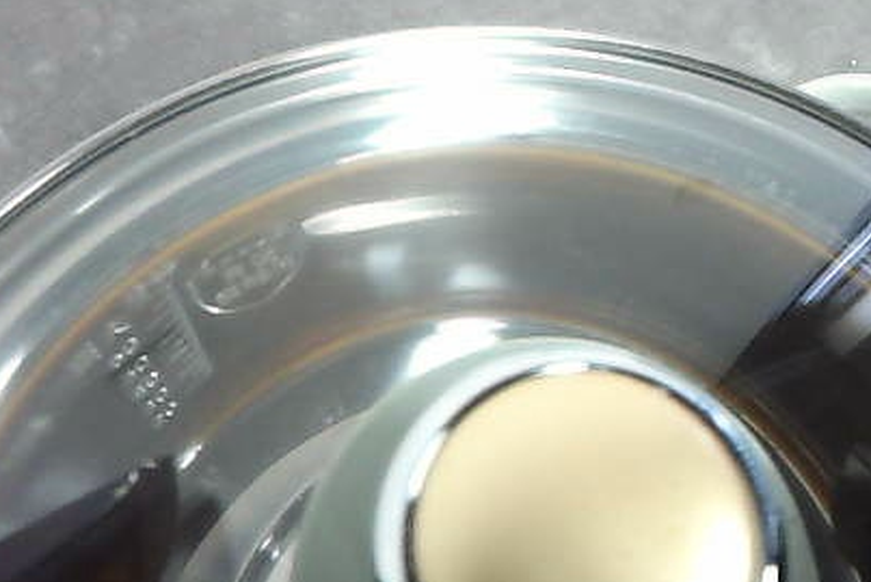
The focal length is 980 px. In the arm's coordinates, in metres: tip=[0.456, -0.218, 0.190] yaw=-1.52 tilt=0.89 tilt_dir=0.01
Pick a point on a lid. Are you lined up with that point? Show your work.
Lid: pixel (338, 219)
Where the gripper would land, going straight down: (510, 485)
Error right in the picture ≈ -0.035 m
Error up in the picture ≈ 0.077 m
Picture right, in the arm's axes = (cos(yaw), sin(yaw)) = (cos(-1.52), sin(-1.52)) = (0.051, -0.999)
Picture up, in the arm's axes = (-sin(yaw), cos(yaw)) = (0.999, 0.051)
Move = error right × picture right + error up × picture up = -0.035 × (0.051, -0.999) + 0.077 × (0.999, 0.051) = (0.075, 0.039) m
New position = tip + move = (0.456, -0.218) + (0.075, 0.039) = (0.531, -0.179) m
Distance to move = √(0.075² + 0.039²) = 0.085 m
Lined up (within 0.02 m)? 0.085 ≥ 0.02, so no
